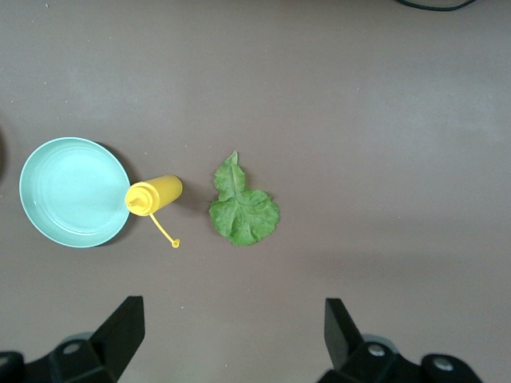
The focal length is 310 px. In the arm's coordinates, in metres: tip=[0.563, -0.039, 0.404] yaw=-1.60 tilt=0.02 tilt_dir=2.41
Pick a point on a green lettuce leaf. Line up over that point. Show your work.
Green lettuce leaf: at (243, 209)
Where the gripper would land: (252, 197)
Gap right in the picture ≈ -0.015 m
Gap up in the picture ≈ -0.021 m
Picture right, in the arm's axes = (cos(yaw), sin(yaw)) = (cos(-1.60), sin(-1.60)) = (-0.029, -1.000)
Picture up, in the arm's axes = (-sin(yaw), cos(yaw)) = (1.000, -0.029)
Move = gap right × picture right + gap up × picture up = -0.015 × (-0.029, -1.000) + (-0.021) × (1.000, -0.029) = (-0.021, 0.016) m
Target = tip + move = (0.563, -0.039) + (-0.021, 0.016) = (0.542, -0.023) m
Length of the move = √((-0.021)² + 0.016²) = 0.026 m
Lined up already (within 0.02 m)? 0.026 ≥ 0.02, so no
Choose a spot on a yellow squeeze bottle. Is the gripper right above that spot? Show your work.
Yellow squeeze bottle: at (156, 195)
Where the gripper would land: (252, 197)
Gap right in the picture ≈ -0.130 m
Gap up in the picture ≈ 0.022 m
Picture right, in the arm's axes = (cos(yaw), sin(yaw)) = (cos(-1.60), sin(-1.60)) = (-0.029, -1.000)
Picture up, in the arm's axes = (-sin(yaw), cos(yaw)) = (1.000, -0.029)
Move = gap right × picture right + gap up × picture up = -0.130 × (-0.029, -1.000) + 0.022 × (1.000, -0.029) = (0.026, 0.129) m
Target = tip + move = (0.563, -0.039) + (0.026, 0.129) = (0.589, 0.090) m
Length of the move = √(0.026² + 0.129²) = 0.132 m
Lined up (within 0.02 m)? 0.132 ≥ 0.02, so no
